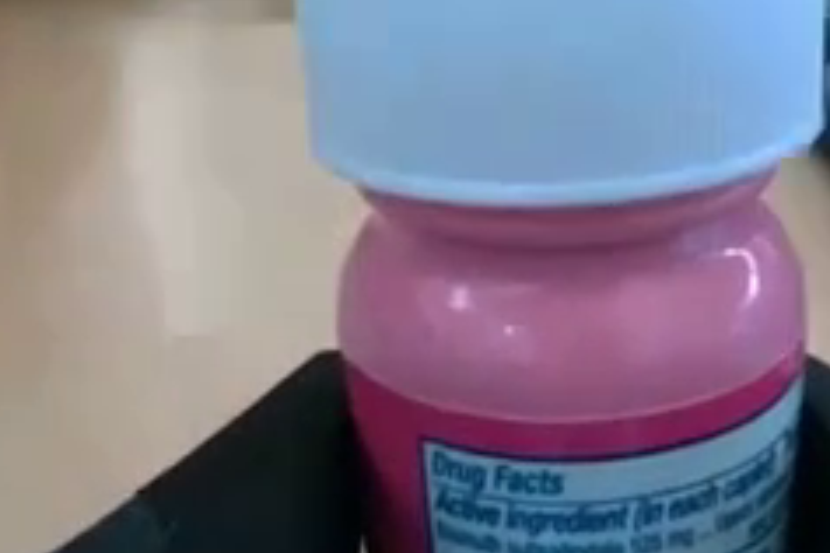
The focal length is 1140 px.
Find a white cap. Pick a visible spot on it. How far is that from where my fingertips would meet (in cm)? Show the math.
Where the fingertips would meet: at (548, 417), depth ≈ 10.9 cm
White cap: at (558, 12), depth ≈ 7.0 cm
Ahead = object depth - fingertip depth = 7.0 - 10.9 = -3.9 cm
Right of the fingertips ≈ -0.3 cm
Down from the fingertips ≈ -3.1 cm
Straight-line distance = √(ahead² + right² + down²) = √((-3.9)² + (-0.3)² + (-3.1)²) = 5.0 cm
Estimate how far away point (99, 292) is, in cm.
41.5
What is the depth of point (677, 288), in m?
0.079
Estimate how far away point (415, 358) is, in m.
0.081
